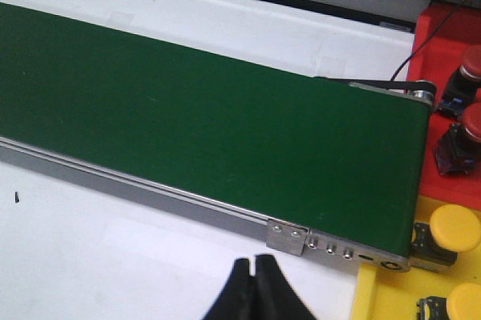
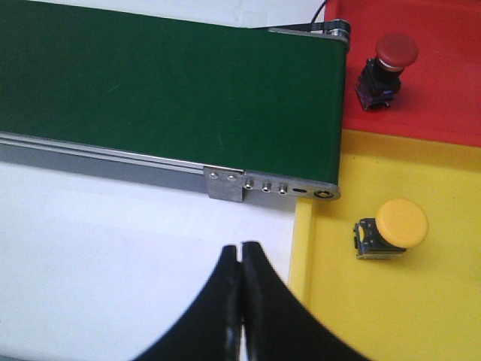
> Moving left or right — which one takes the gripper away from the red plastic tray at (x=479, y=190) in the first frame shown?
left
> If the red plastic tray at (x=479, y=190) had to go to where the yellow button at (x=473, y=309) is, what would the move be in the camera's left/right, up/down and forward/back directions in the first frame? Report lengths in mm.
left by 74, down by 79 and back by 121
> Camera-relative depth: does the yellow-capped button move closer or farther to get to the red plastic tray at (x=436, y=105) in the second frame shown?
farther
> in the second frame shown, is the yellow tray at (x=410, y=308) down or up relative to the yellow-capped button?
down
